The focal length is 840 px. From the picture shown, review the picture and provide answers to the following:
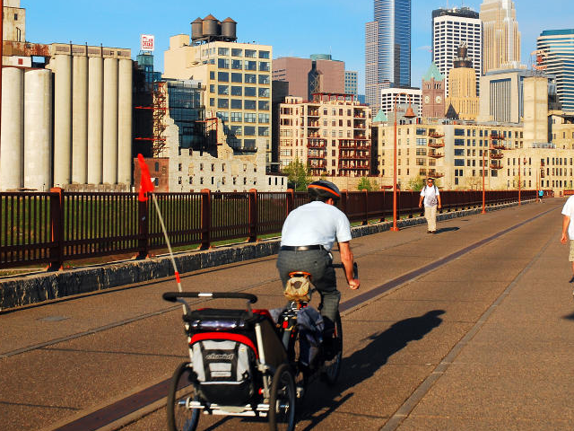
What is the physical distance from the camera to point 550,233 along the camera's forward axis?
34211mm

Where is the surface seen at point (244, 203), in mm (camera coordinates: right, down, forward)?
(-1135, -324, 22643)

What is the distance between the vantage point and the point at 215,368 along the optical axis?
5.67 meters

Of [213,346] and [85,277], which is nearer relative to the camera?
[213,346]

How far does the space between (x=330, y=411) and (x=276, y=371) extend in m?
1.23

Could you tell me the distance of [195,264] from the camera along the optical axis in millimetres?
18417

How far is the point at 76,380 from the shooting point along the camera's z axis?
7.77 metres

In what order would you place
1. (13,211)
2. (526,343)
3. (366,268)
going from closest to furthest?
1. (526,343)
2. (13,211)
3. (366,268)

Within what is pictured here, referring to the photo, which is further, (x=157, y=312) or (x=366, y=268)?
(x=366, y=268)

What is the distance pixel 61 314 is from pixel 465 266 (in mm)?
10379

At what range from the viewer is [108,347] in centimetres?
938

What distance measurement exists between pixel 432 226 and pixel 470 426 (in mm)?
26282

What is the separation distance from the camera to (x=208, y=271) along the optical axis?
18.3 metres

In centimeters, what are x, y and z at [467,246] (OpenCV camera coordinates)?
(563, 97, 2591)

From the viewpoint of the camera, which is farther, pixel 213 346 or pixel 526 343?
pixel 526 343

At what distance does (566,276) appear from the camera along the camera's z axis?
55.9 feet

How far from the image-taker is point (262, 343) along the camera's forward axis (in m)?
5.69

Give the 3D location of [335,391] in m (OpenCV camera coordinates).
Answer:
(0.43, 1.55, 7.41)

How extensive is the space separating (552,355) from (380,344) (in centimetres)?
190

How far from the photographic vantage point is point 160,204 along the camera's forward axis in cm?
1875

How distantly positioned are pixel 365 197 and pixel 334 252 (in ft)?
43.1

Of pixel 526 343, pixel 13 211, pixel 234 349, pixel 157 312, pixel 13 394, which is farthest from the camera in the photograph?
pixel 13 211

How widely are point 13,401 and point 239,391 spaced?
235cm
